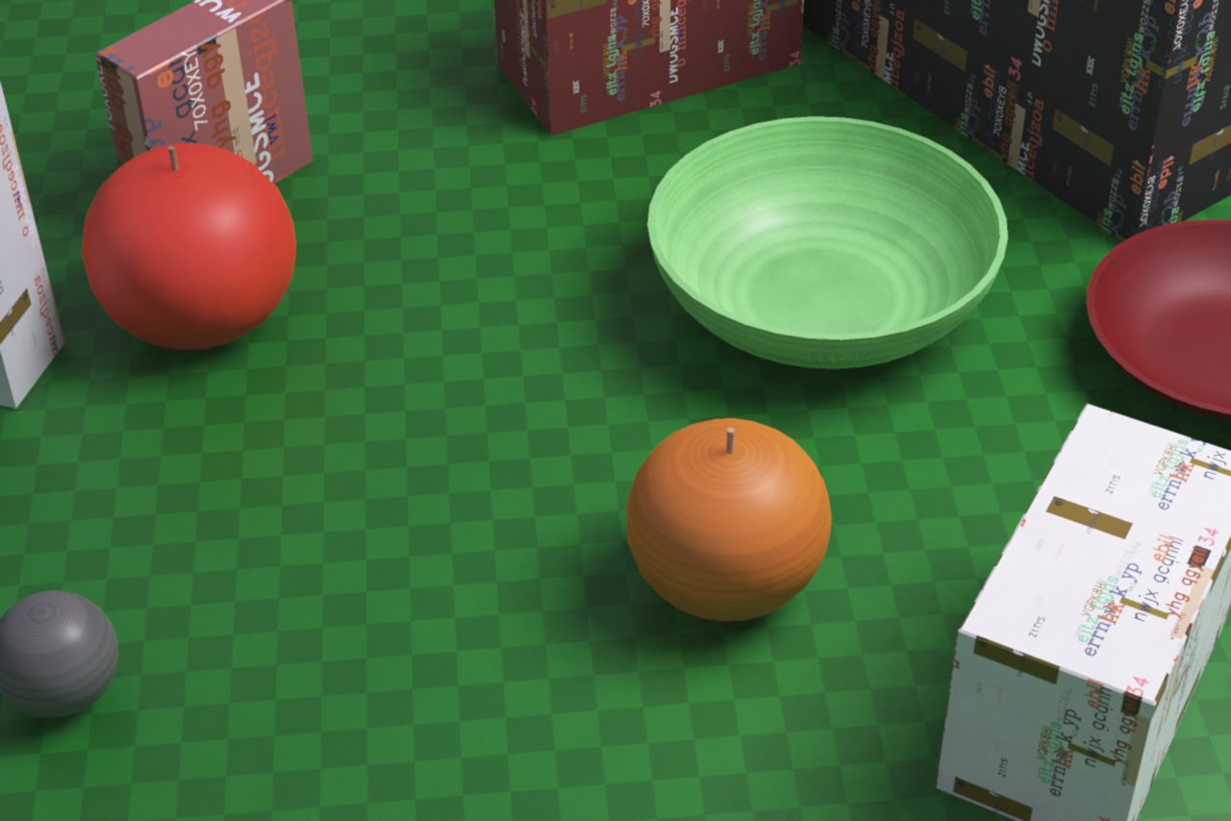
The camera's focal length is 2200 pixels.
Is the camera closer to the box at (x=1092, y=627) than to the bowl at (x=826, y=239)? Yes or no?
yes

At what distance from the camera does the ball at (x=56, y=654) appear? Reply in plain English.
Roughly 72.5 cm.

What depth would a depth sensor at the camera report for the spot at (x=1133, y=767)? Reply in plain English.
Maybe 67.1 cm.

Tell me which of the spot at (x=1133, y=305) and the spot at (x=1154, y=709) is more distant from the lens. Reply in plain English.
My answer is the spot at (x=1133, y=305).

How far back from the lens is the spot at (x=690, y=557)? Reply in plain English.
It's about 74.1 cm away.

how far away is the ball at (x=56, y=654) from the box at (x=1092, y=627)
Reply in plain English.
I'd say 33.5 cm.

